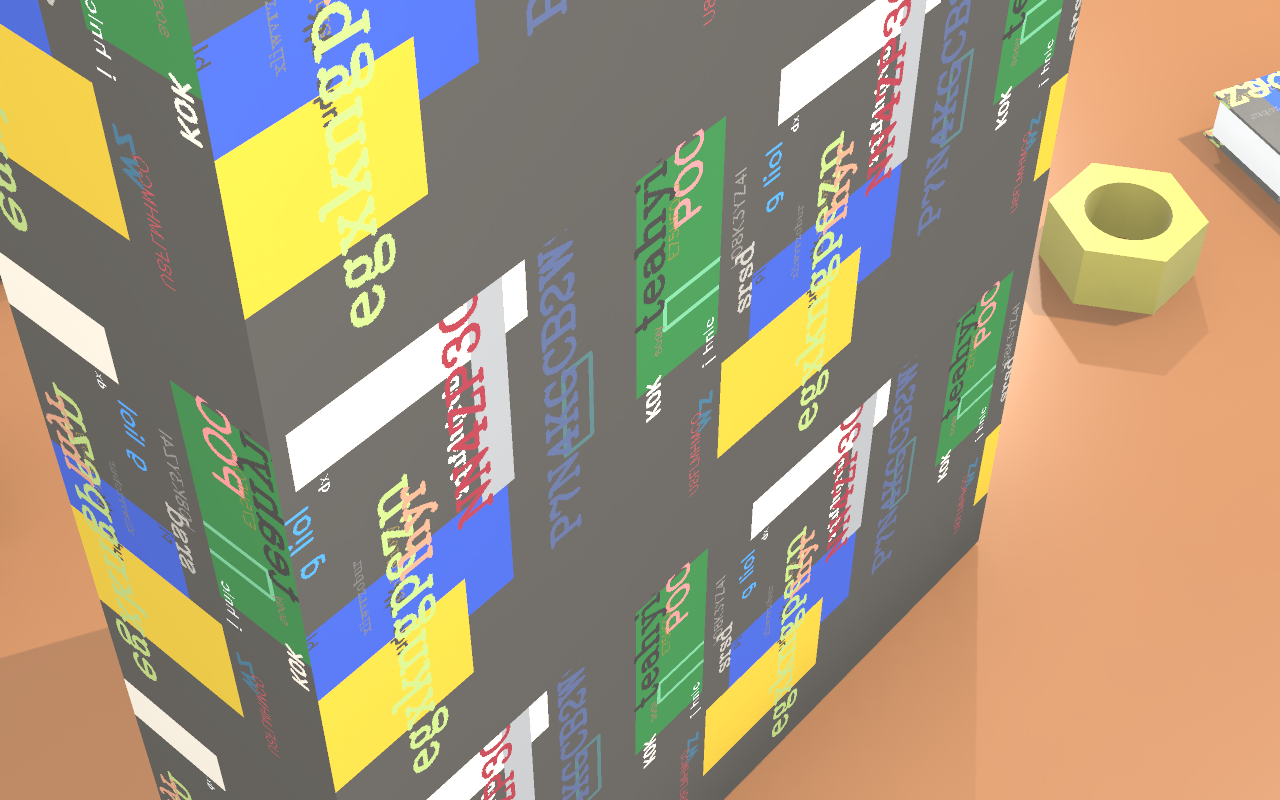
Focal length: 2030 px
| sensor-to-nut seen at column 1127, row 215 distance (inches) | 23 |
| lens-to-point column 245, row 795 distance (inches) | 14 |
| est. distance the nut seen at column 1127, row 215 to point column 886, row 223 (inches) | 9 |
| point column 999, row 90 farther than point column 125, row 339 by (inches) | 4 |
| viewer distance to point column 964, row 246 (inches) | 16 |
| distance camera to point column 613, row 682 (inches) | 15 |
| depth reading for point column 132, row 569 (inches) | 13 |
